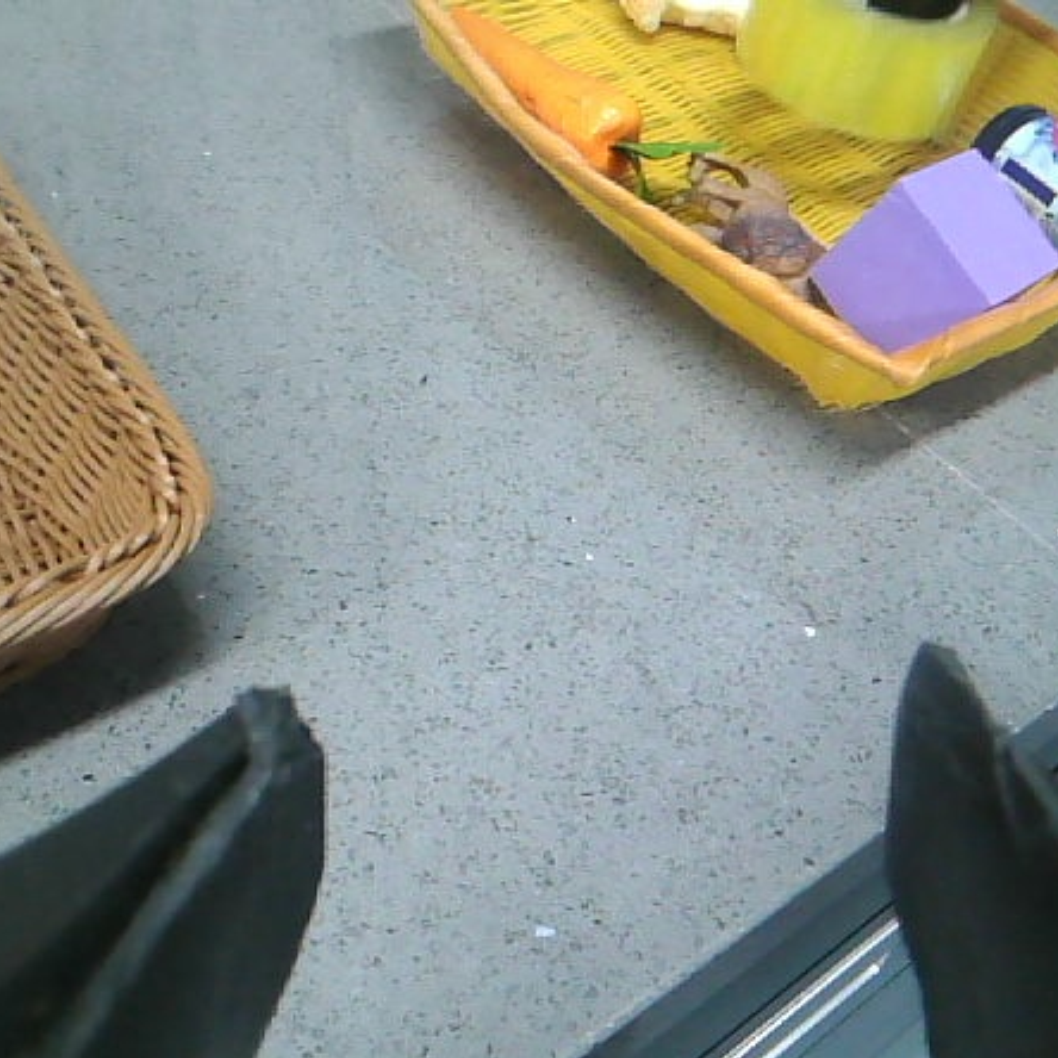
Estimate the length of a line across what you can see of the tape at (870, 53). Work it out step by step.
Real size ≈ 10.7 cm
Opposite edges: (747, 71), (975, 71)
Apparent size = 975 - 747 = 228 px
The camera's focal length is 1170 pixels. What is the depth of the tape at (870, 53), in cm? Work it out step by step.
Distance = focal length × real size / apparent size = 1170 × 10.7 / 228 = 54.9 cm
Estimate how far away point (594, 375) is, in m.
0.475
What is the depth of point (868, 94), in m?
0.532
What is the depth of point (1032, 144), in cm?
55.5
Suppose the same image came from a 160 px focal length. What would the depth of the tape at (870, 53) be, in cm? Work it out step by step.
Distance = focal length × real size / apparent size = 160 × 10.7 / 228 = 7.5 cm
